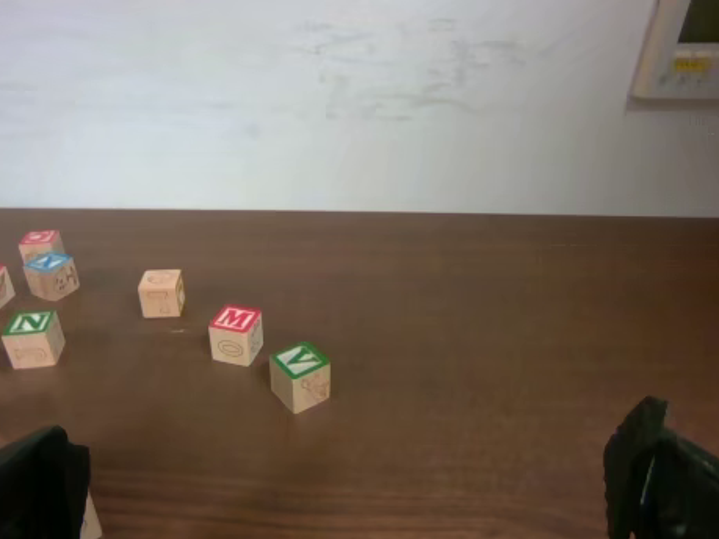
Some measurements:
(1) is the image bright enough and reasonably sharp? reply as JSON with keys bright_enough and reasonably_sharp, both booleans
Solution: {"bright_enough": true, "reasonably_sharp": true}
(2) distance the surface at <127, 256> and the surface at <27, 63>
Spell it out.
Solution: Twenty-four centimetres.
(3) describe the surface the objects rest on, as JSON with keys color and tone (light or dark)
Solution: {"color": "brown", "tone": "dark"}
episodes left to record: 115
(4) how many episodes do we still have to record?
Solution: There are 115 episodes left to record.
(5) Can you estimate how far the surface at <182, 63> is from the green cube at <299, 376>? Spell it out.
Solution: Thirty-nine centimetres.
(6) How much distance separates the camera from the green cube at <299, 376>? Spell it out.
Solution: Thirty-two centimetres.
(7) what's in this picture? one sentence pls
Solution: Several wooden letter blocks sit on a dark brown surface in front of a pale wall, with dark gripper fingers at the lower left and right edges.
